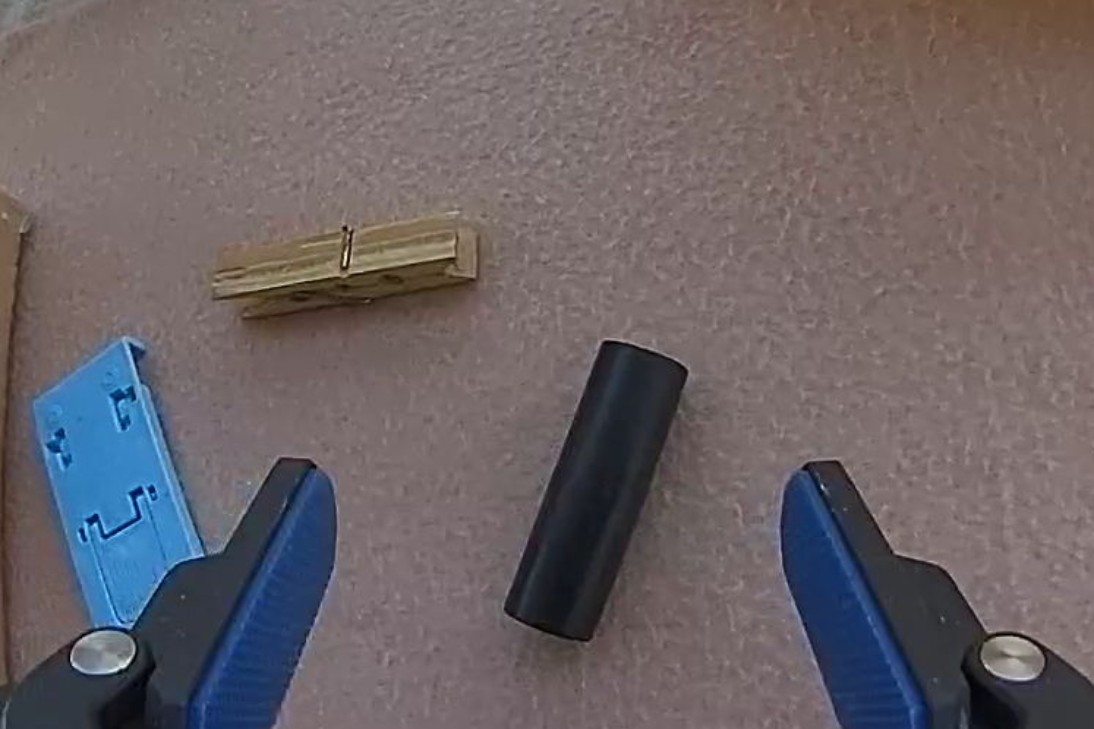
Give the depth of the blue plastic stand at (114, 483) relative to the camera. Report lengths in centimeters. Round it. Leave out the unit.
19

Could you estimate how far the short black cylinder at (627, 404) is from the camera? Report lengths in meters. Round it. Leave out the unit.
0.15

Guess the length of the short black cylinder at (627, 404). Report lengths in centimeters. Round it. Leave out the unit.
5

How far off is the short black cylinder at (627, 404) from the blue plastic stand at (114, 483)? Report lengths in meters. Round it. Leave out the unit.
0.12

